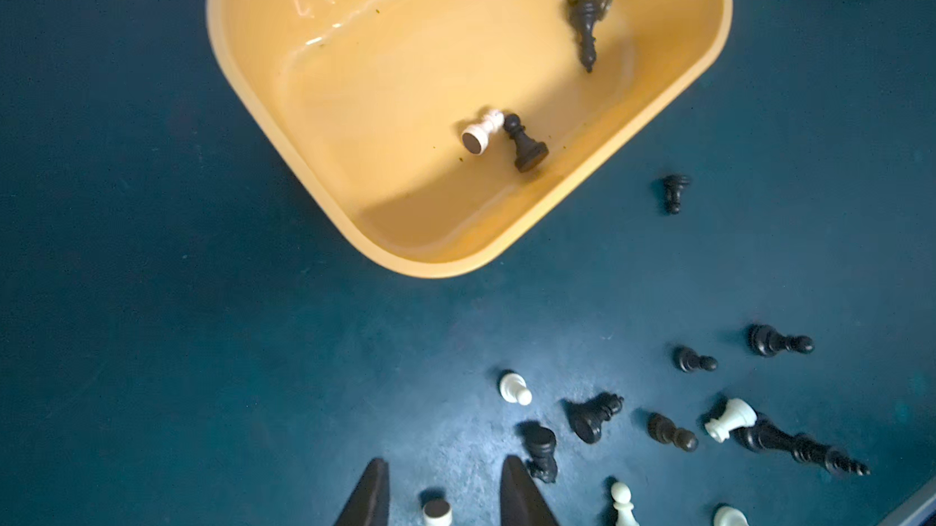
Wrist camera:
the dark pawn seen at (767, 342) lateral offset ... 22 cm to the right
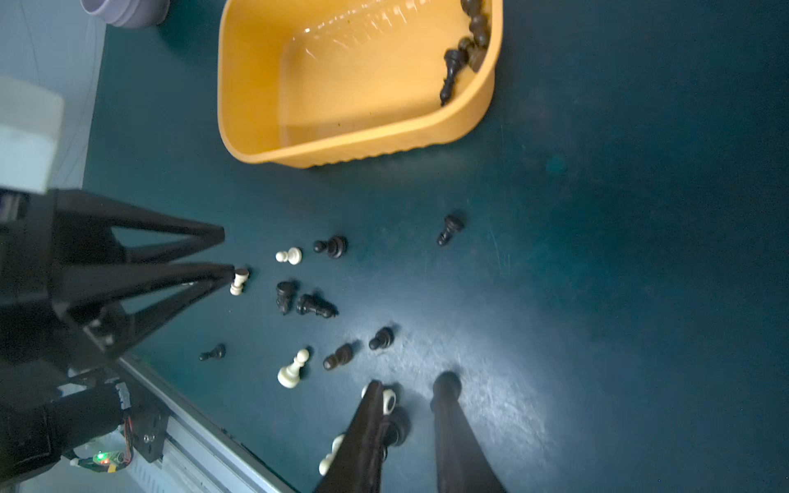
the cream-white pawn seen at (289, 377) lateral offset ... 11 cm to the left
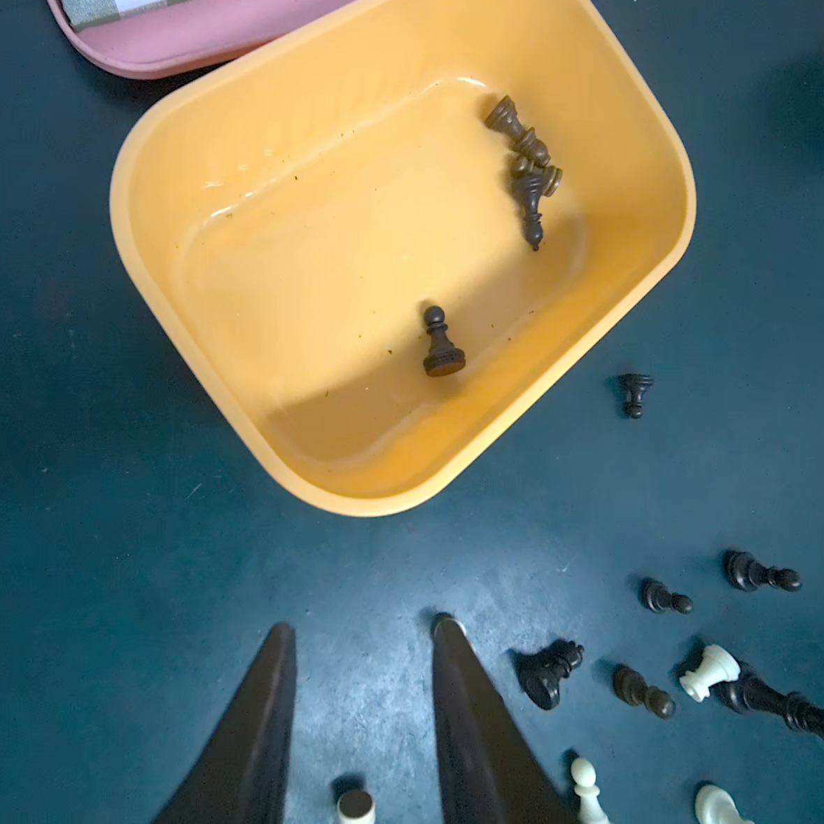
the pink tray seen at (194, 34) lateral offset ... 8 cm to the left
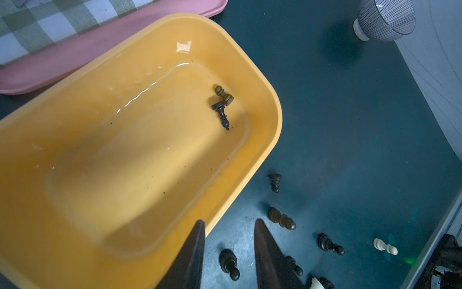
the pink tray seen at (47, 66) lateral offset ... 19 cm to the left
